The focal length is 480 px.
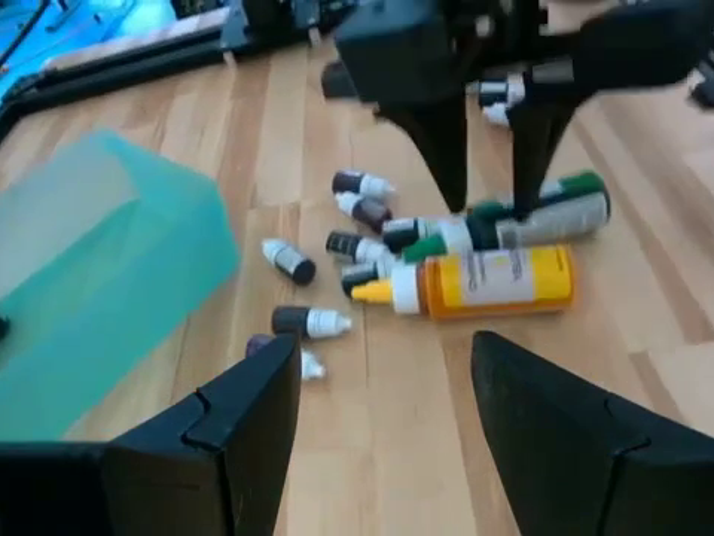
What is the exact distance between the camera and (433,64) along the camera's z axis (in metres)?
0.184

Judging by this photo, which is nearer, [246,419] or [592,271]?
[246,419]

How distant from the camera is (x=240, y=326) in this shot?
31.1 cm

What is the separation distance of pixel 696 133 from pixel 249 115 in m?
0.381

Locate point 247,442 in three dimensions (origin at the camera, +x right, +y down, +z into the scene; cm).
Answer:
(-1.6, 2.5, 6.8)

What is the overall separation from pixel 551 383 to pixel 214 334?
0.872 ft

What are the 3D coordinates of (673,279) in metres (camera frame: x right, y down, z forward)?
(0.173, 0.006, 0.265)

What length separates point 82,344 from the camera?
27.0 centimetres

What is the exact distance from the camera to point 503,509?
21.1cm

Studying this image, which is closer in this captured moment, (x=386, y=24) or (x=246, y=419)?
(x=246, y=419)

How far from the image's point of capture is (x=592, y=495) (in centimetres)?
6.3

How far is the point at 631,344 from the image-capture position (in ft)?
0.810

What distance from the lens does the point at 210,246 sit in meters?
0.316

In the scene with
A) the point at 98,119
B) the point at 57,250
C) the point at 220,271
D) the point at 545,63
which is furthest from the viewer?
the point at 98,119

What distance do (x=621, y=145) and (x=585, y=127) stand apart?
1.24 inches

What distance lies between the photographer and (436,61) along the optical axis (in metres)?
0.183

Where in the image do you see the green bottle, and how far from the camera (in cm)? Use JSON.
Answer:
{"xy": [530, 221], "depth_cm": 27.6}

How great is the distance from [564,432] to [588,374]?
195 mm
